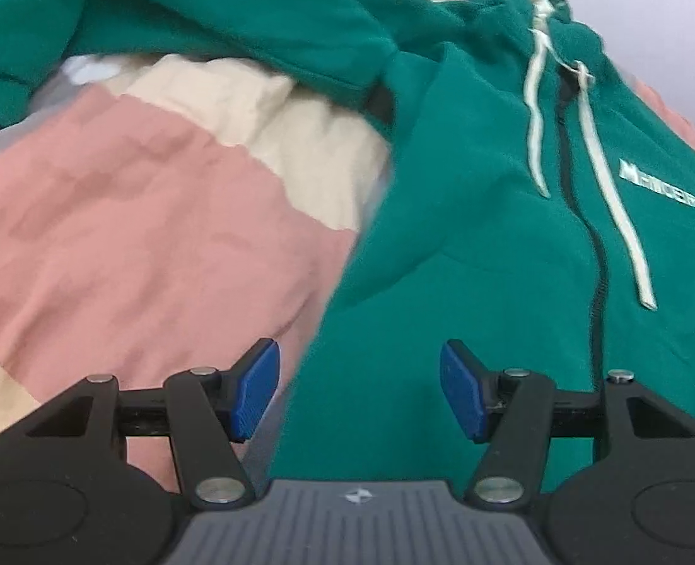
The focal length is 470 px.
<question>For this photo, is the green zip hoodie @ [501, 223] or the surface at [496, 539] closer to the camera?</question>
<answer>The surface at [496, 539]</answer>
<question>For this photo, is the surface at [347, 447] or the surface at [60, 129] closer to the camera?</question>
<answer>The surface at [347, 447]</answer>
<question>For this photo, is the surface at [229, 271] or the surface at [331, 211] closer to the camera?</question>
<answer>The surface at [229, 271]</answer>
<question>Along the viewing direction, how far away is the surface at [440, 312], in m?</question>
<answer>Approximately 0.246 meters</answer>
<question>How far off is the surface at [180, 215] from whoever took this picture, in m?</question>
<answer>Approximately 0.243 meters</answer>
